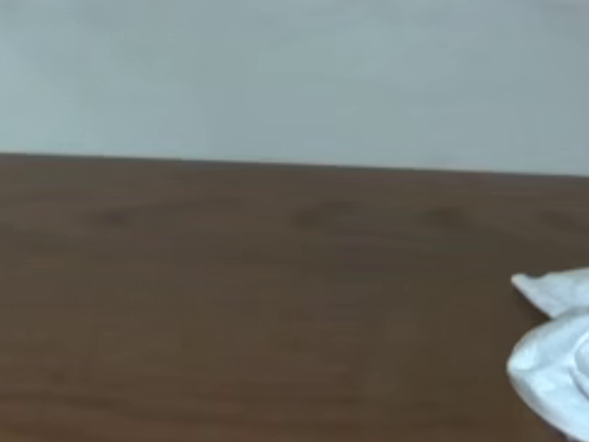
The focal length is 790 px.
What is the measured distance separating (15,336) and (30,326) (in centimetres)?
1.1

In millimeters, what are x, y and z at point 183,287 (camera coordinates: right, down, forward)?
(-67, 39, 460)

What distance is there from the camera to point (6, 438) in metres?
0.335

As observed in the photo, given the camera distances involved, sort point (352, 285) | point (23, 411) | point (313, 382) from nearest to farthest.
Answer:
point (23, 411) < point (313, 382) < point (352, 285)

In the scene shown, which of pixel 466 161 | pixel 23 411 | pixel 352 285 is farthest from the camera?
pixel 466 161

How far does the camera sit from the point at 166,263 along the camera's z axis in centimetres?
48.2

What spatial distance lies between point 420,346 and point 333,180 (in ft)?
0.691

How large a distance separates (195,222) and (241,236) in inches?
1.44

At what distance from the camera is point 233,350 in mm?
407

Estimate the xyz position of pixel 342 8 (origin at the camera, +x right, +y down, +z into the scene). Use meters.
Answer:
(0.032, -0.150, 0.579)

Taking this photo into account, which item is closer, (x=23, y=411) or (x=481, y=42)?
(x=23, y=411)

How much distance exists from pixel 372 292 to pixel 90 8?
0.298 m

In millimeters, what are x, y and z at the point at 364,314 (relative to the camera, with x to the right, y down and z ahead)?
(37, 52, 447)

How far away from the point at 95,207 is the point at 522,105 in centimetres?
32.1

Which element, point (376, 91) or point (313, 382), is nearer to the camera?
point (313, 382)

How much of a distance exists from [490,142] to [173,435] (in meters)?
0.376

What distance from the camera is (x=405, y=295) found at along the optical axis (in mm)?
469

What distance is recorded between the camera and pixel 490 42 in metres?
0.592

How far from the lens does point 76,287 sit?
45.2 cm

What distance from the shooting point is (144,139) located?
62.2cm

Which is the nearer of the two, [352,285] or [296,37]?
[352,285]

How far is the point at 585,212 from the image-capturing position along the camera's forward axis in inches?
22.99

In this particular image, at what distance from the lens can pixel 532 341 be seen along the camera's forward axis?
412 millimetres
